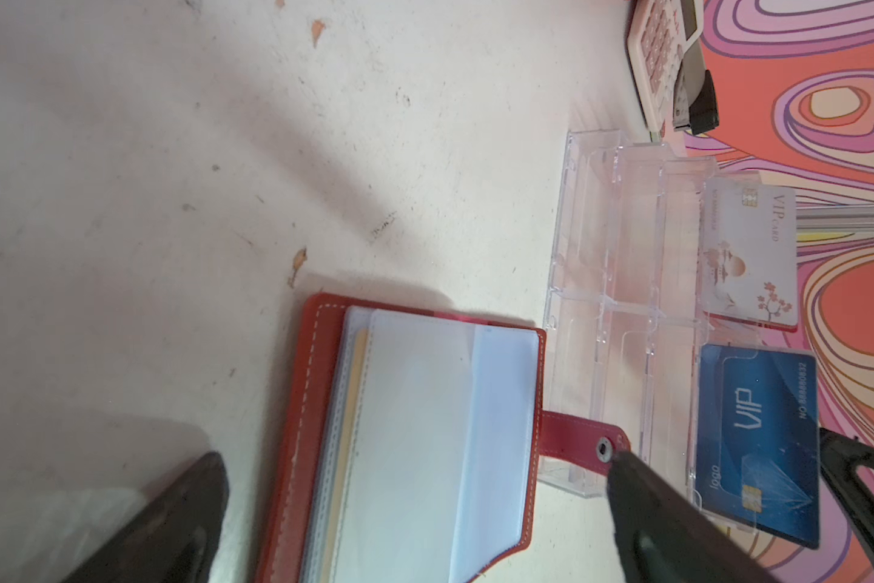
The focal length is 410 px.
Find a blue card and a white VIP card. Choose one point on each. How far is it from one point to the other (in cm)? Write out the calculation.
Blue card: at (756, 387), depth ≈ 25.7 cm
White VIP card: at (751, 218), depth ≈ 27.2 cm
Difference across the image ≈ 10.2 cm
Depth difference = 27.2 - 25.7 = 1.5 cm
Total distance = √(difference across the image² + depth difference²) = √(10.2² + 1.5²) = 10.3 cm
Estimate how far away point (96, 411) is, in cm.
8.1
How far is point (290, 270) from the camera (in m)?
0.113
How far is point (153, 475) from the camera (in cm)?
8.8
